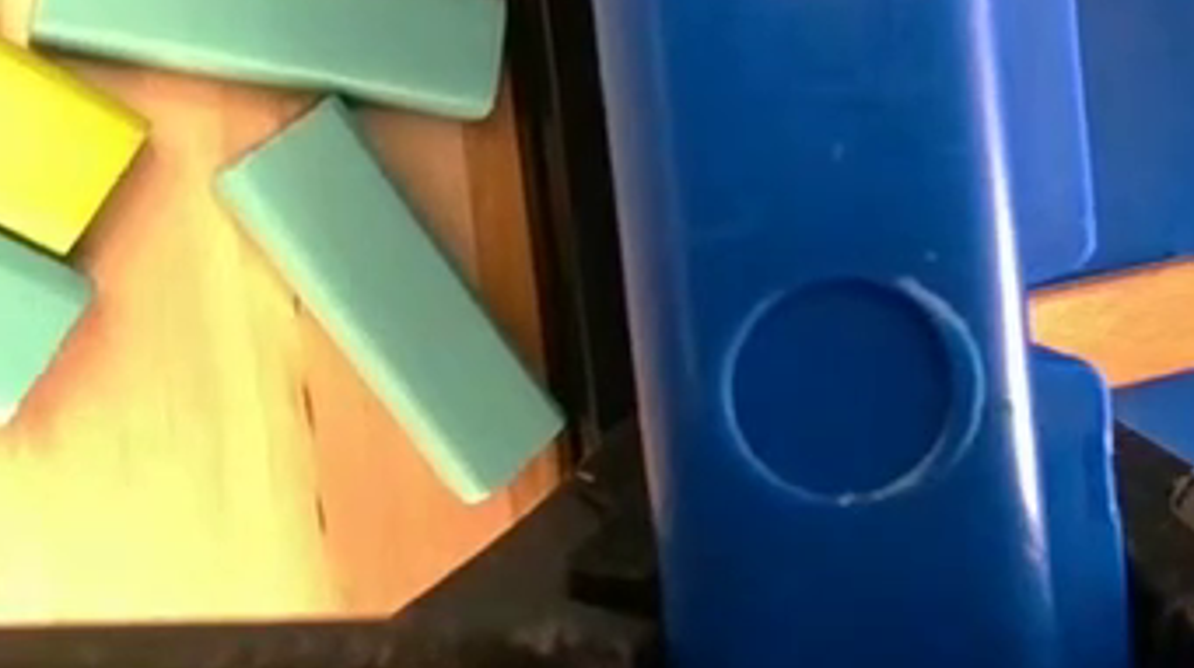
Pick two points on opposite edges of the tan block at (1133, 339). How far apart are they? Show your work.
Real size ≈ 2.5 cm
Endpoints: (1118, 273), (1143, 382)
Size in the image = √((1143 - 1118)² + (382 - 273)²) = 112 px
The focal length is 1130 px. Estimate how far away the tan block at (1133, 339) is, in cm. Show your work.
Distance from the camera = focal length · real size / size in the image = 1130 · 2.5 / 112 = 25.2 cm
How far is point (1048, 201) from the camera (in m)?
0.072
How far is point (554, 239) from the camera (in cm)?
20.1
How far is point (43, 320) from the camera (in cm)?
15.5
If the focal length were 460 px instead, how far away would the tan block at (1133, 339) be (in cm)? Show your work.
Distance from the camera = focal length · real size / size in the image = 460 · 2.5 / 112 = 10.3 cm
